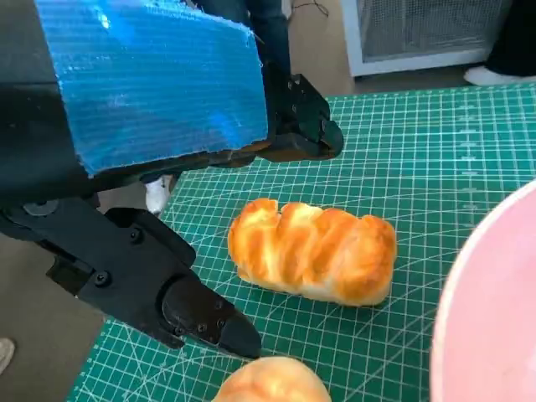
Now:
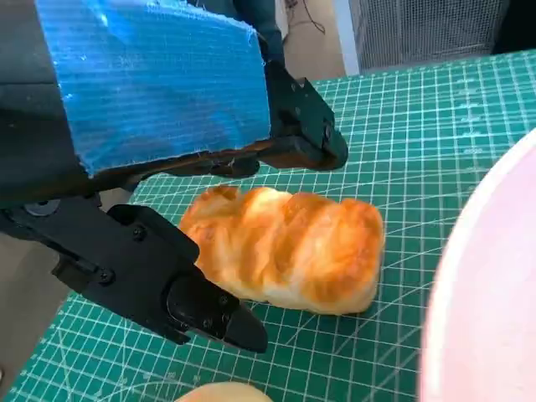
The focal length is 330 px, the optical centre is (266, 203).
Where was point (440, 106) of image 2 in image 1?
[443, 130]
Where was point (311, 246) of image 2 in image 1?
[341, 256]
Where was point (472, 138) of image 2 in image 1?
[469, 162]
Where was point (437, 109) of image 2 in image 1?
[441, 133]
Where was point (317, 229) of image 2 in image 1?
[346, 243]
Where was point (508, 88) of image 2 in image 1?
[502, 117]
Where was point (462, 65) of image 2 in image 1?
[464, 92]
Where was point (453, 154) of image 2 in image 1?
[452, 175]
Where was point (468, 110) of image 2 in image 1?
[467, 135]
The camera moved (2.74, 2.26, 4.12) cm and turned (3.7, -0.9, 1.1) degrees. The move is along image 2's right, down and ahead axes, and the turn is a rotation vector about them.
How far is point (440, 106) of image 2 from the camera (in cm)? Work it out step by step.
In image 1: (443, 130)
Lens distortion: small
With the camera's turn undone = (443, 130) rotated by (-3.7, 0.9, -1.1) degrees = (446, 148)
Parallax in y = 148 - 106 = 42 px
Pixels from centre = 148 - 203 = -55 px
Depth = (focal length * move down - pixels from centre * move ahead) / parallax = (330 * 2.26 - (-55) * 4.12) / 42 = (745.8 - (-226.6)) / 42 = 972.4 / 42 = 23.2 cm
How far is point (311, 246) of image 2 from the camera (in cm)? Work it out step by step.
In image 1: (341, 256)
Lens distortion: small
With the camera's turn undone = (341, 256) rotated by (-3.7, 0.9, -1.1) degrees = (349, 277)
Parallax in x = 349 - 311 = 38 px
Pixels from centre = 349 - 266 = 83 px
Depth = (focal length * move right - pixels from centre * move ahead) / parallax = (330 * 2.74 - 83 * 4.12) / 38 = (904.2 - 341.96) / 38 = 562.24 / 38 = 14.8 cm
